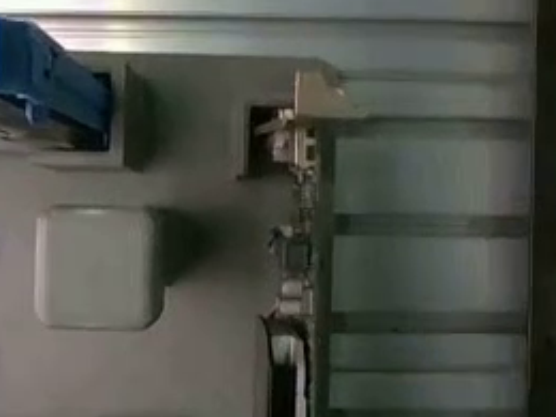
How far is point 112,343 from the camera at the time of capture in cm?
33.4

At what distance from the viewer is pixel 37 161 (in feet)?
0.970

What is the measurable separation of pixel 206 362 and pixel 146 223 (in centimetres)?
15.1

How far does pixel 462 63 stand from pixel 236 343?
5.69 inches

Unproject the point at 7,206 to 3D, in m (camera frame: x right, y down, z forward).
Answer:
(-0.107, -0.001, 0.332)

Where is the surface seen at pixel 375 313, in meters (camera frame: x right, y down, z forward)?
(0.039, 0.043, 0.341)

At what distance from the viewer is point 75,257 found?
195 millimetres

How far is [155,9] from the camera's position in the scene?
34.0 centimetres

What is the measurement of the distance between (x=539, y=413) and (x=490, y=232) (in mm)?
74

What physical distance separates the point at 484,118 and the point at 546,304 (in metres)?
0.078

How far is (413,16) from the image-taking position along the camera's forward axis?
0.340 metres

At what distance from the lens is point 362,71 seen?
1.116 ft

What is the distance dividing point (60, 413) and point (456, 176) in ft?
0.606

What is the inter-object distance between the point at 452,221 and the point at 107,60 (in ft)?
0.487

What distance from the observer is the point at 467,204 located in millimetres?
340

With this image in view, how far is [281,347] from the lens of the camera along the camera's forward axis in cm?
26.4

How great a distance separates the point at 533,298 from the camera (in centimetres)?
32.6

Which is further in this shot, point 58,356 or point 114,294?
point 58,356

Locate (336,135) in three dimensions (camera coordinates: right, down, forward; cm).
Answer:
(2.4, -2.9, 34.1)

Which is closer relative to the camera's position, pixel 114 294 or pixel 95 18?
pixel 114 294
